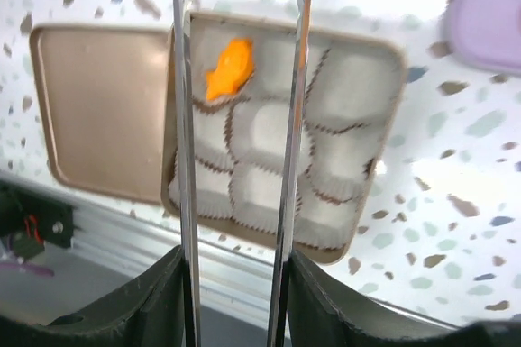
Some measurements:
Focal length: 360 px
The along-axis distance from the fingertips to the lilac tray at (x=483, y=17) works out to 0.190m.
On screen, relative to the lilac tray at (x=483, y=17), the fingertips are lower.
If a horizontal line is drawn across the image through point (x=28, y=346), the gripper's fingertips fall above it.
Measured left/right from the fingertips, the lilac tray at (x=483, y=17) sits 0.178m to the right.
